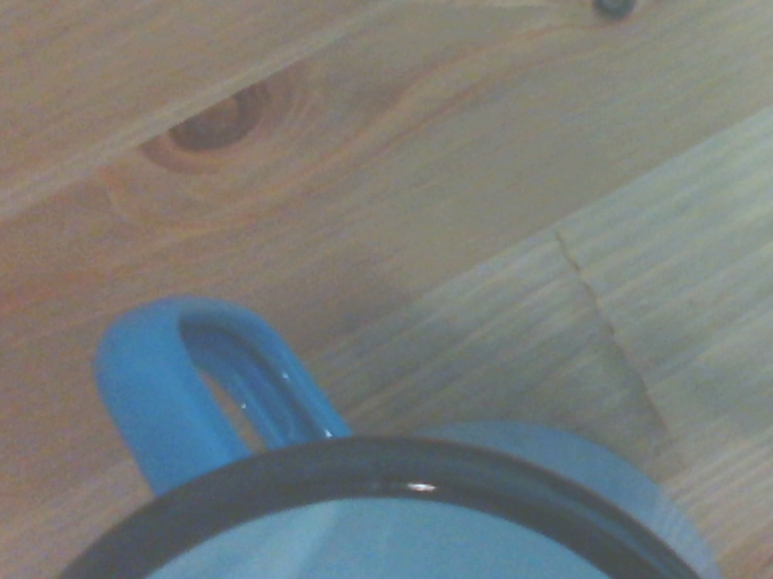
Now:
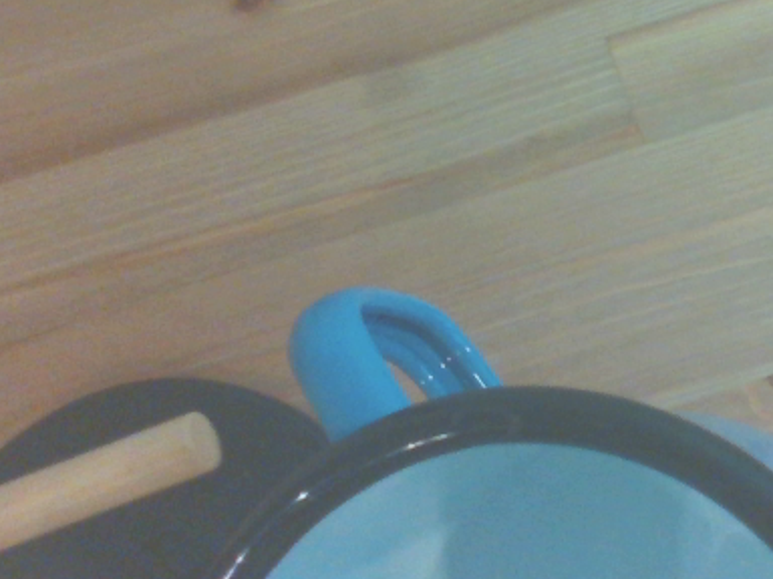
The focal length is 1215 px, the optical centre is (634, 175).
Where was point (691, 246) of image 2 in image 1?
out of view
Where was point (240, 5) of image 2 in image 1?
out of view
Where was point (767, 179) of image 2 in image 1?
out of view
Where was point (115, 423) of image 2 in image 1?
out of view
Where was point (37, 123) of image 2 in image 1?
out of view
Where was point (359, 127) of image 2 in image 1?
out of view
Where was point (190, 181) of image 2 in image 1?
out of view
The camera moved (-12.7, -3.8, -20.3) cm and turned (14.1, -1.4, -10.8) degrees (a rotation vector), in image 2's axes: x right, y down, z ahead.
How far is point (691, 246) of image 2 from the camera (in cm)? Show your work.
Match in image 1: out of view, so can't triangulate
Estimated depth ~ 42.9 cm
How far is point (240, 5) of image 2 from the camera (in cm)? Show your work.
Match in image 1: out of view, so can't triangulate
Estimated depth ~ 46.8 cm
